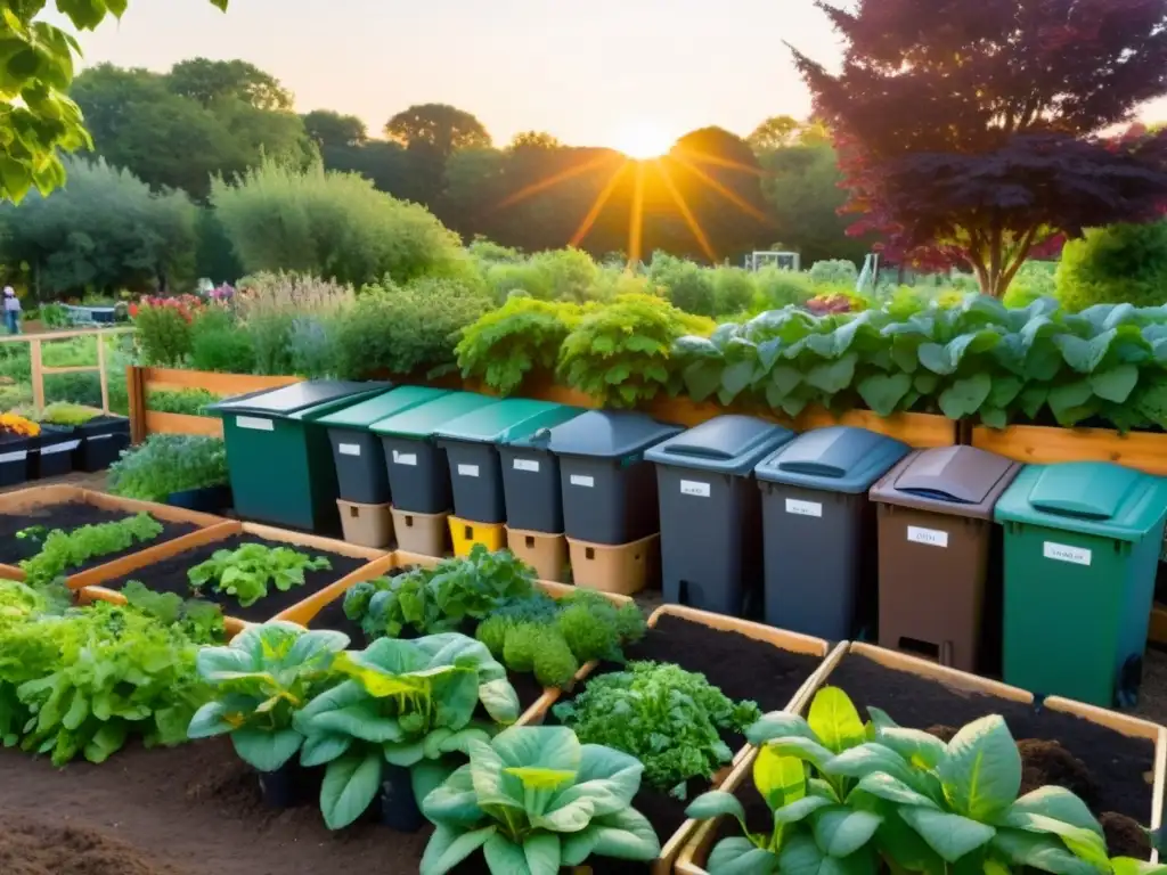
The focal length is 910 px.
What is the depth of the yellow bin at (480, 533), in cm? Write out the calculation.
Endpoints: (450, 536), (505, 536)
True size ≈ 33.3 cm
Size in pixels = 505 − 450 = 55 px
Distance = focal length × true size / size in pixels = 910 × 33.3 / 55 = 551.0 cm
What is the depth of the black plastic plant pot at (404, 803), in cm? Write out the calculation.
Endpoints: (386, 765), (408, 832)
True size ≈ 19.6 cm
Size in pixels = √((408 − 386)² + (832 − 765)²) = 71 px
Distance = focal length × true size / size in pixels = 910 × 19.6 / 71 = 251.2 cm
